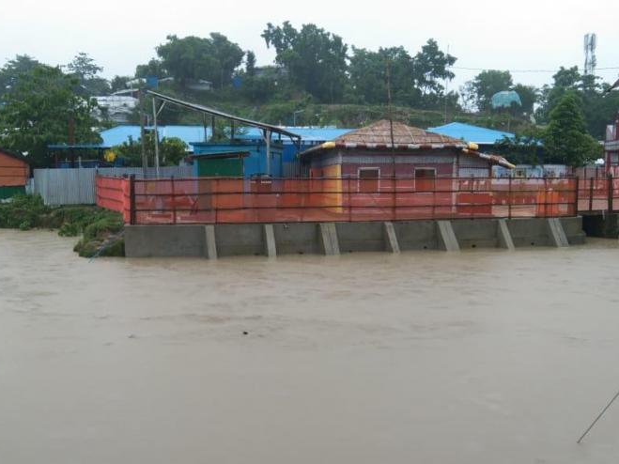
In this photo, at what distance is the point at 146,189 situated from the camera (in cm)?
1796

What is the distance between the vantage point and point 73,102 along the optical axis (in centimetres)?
3406

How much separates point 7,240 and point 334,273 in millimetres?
13525

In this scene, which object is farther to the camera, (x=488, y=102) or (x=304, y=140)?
(x=488, y=102)

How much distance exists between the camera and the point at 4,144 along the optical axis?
1292 inches

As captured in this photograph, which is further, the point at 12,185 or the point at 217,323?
the point at 12,185

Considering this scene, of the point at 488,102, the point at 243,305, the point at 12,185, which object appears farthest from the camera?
the point at 488,102

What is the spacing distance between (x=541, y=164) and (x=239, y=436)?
3507 cm

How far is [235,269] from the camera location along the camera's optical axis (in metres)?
15.6

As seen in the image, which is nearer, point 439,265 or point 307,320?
point 307,320

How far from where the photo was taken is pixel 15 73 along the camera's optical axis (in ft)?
243

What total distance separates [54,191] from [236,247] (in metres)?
16.2

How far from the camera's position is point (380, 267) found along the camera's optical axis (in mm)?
15970

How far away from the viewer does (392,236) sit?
62.1 ft

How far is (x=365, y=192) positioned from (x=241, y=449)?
14.5 meters

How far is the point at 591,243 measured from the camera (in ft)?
68.6

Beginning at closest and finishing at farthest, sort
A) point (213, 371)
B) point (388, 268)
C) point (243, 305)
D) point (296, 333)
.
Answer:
point (213, 371)
point (296, 333)
point (243, 305)
point (388, 268)

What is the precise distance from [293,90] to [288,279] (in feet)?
200

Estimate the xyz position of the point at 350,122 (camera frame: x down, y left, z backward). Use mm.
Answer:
(-9837, -3710, -60688)

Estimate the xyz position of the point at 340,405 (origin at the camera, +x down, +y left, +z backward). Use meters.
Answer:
(1.61, -0.29, -6.29)

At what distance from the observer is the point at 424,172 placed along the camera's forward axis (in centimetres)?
2485

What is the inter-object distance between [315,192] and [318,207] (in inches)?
17.8

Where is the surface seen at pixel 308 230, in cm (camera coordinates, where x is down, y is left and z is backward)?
(-4, 3, -1860)
